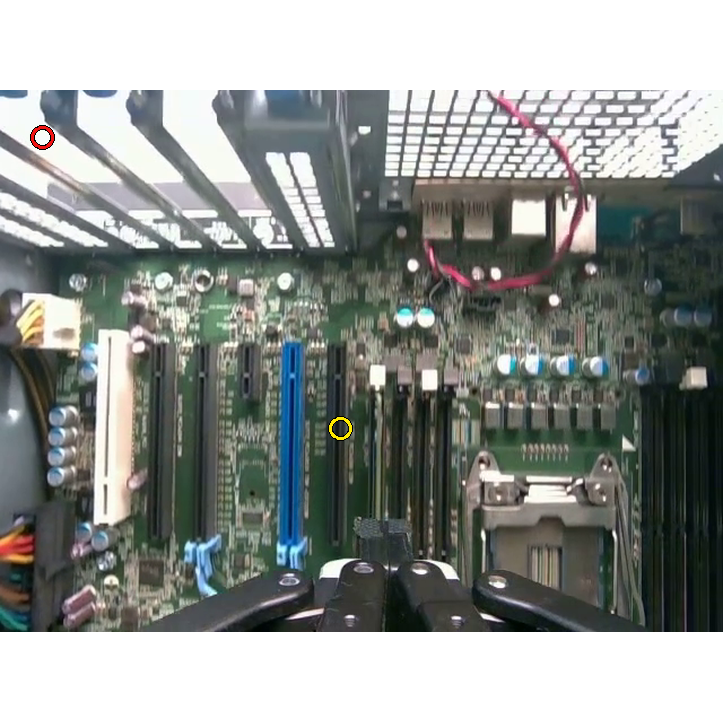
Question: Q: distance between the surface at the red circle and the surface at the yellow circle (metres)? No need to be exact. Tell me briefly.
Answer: roughly 0.14 meters

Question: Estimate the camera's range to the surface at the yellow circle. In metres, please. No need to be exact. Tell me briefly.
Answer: Roughly 0.20 meters from the viewpoint.

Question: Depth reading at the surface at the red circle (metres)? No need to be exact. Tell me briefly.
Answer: About 0.11 meters from the camera.

